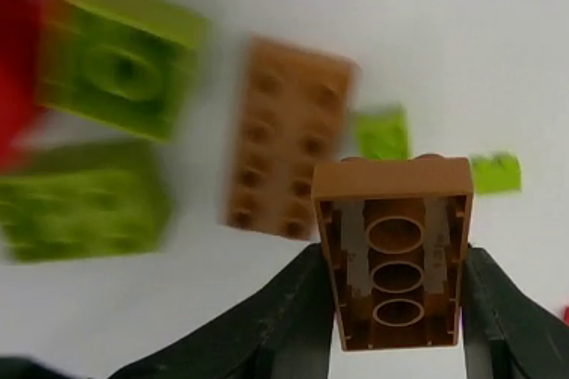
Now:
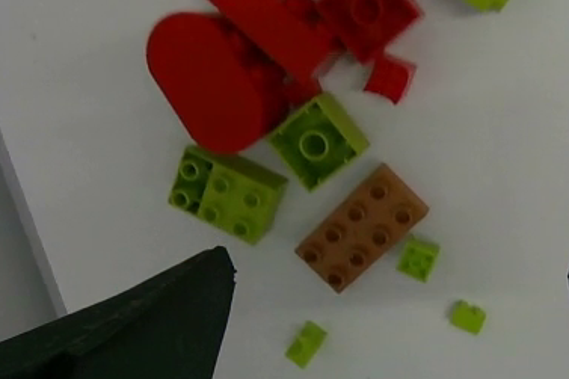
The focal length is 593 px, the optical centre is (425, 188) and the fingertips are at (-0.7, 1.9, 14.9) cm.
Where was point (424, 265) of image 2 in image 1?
[395, 143]
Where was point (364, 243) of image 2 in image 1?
[299, 162]
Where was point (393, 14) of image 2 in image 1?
out of view
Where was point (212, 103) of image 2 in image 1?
out of view
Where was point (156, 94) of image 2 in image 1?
out of view
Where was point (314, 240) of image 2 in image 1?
[236, 197]
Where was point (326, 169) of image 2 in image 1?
[169, 98]
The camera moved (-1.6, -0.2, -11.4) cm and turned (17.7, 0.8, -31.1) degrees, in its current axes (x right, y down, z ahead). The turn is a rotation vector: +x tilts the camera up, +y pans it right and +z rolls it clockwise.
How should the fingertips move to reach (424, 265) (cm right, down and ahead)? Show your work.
In image 1: (395, 143)
Lens distortion: small
Without the rotation = (395, 143) rotated by (-17.7, -0.8, 31.1) degrees = (365, 308)
Shift in x = 365 - 424 = -59 px
Pixels from centre = 365 - 425 = -60 px
Depth = (focal length · move right - pixels from centre · move ahead) / shift = (593 · (-1.6) - (-60) · (-11.4)) / (-59) = (-948.8 - 684) / (-59) = -1632.8 / (-59) = 27.7 cm
Right of the camera = (x - centre x) · depth / focal length = (424 - 425) · 27.7 / 593 = 0.0 cm
Down from the camera = (y - centre y) · depth / focal length = (265 - 188) · 27.7 / 593 = 3.6 cm
From the fingertips = (right, down, depth) - fingertips = (0.0, 3.6, 27.7) - (-0.7, 1.9, 14.9) = (0.7, 1.7, 12.8) cm
Between the fingers? no
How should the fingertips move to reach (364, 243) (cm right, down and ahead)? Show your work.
In image 1: (299, 162)
Lens distortion: small
Without the rotation = (299, 162) rotated by (-17.7, -0.8, 31.1) degrees = (271, 274)
Shift in x = 271 - 364 = -93 px
Pixels from centre = 271 - 425 = -154 px
Depth = (focal length · move right - pixels from centre · move ahead) / shift = (593 · (-1.6) - (-154) · (-11.4)) / (-93) = (-948.8 - 1755.6) / (-93) = -2704.4 / (-93) = 29.1 cm
Right of the camera = (x - centre x) · depth / focal length = (364 - 425) · 29.1 / 593 = -3.0 cm
Down from the camera = (y - centre y) · depth / focal length = (243 - 188) · 29.1 / 593 = 2.7 cm
From the fingertips = (right, down, depth) - fingertips = (-3.0, 2.7, 29.1) - (-0.7, 1.9, 14.9) = (-2.3, 0.8, 14.2) cm
Between the fingers? no
